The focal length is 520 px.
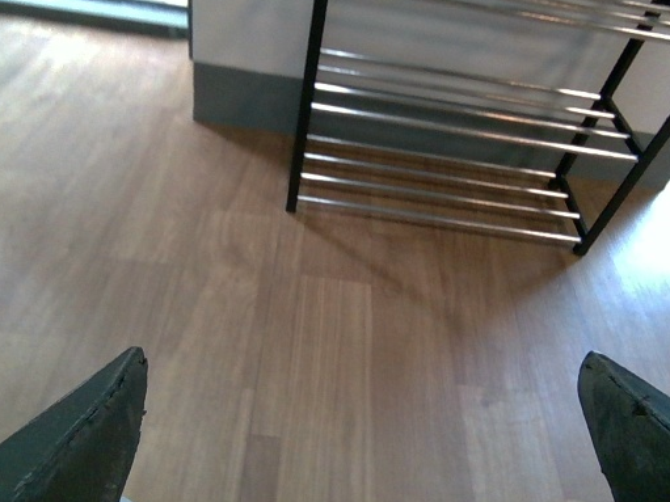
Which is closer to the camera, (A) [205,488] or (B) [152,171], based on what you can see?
(A) [205,488]

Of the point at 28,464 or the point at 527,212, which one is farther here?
the point at 527,212

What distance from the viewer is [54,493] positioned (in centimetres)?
6.8

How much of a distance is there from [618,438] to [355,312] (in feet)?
2.069

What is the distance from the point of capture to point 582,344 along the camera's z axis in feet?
2.457

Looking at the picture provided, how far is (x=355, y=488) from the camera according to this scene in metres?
0.554

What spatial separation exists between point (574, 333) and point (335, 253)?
367mm

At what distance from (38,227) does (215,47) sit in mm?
427

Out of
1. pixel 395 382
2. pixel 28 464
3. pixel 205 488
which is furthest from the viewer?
pixel 395 382

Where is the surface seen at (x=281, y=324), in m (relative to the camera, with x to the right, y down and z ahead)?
(-0.070, 0.096, 0.682)

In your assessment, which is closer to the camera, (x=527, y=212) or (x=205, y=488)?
(x=205, y=488)

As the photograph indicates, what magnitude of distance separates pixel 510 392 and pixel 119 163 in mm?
690

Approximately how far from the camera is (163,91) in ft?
3.416

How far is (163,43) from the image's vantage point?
1.192 m

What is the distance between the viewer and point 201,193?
2.738 ft

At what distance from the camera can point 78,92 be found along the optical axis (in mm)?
985

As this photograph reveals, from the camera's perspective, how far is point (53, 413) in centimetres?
7.6

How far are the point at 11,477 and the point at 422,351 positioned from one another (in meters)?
0.655

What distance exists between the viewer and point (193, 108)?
3.330 feet

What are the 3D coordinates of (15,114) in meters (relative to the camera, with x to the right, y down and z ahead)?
(-0.565, -0.241, 0.898)

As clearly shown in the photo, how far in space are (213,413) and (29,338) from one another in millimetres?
237

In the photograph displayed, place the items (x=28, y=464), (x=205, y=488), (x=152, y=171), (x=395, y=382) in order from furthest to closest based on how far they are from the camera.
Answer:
(x=152, y=171) > (x=395, y=382) > (x=205, y=488) > (x=28, y=464)

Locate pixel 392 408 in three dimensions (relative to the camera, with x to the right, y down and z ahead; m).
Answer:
(0.069, 0.188, 0.627)
